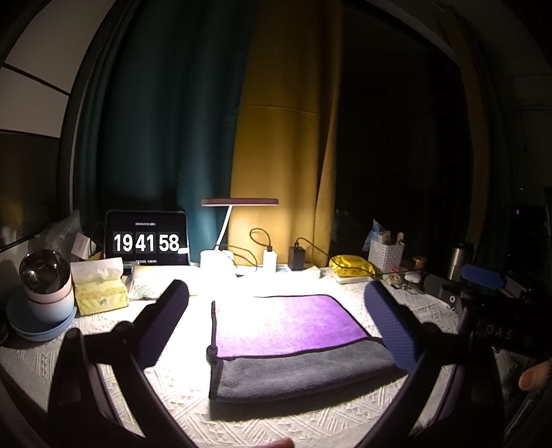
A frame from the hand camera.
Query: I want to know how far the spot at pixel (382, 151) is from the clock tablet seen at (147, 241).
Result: Somewhere around 82.3 centimetres.
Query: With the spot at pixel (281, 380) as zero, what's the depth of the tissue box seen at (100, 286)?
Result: 6.5 centimetres, approximately.
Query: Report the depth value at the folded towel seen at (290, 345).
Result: Close to 32.4 centimetres.
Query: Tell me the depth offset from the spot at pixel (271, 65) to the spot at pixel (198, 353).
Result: Depth difference is -20.5 centimetres.
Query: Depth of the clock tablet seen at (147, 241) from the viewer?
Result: Maybe 49.4 centimetres.
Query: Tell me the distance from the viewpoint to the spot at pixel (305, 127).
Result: Depth: 55.3 centimetres.
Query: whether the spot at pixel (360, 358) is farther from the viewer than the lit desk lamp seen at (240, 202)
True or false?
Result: False.
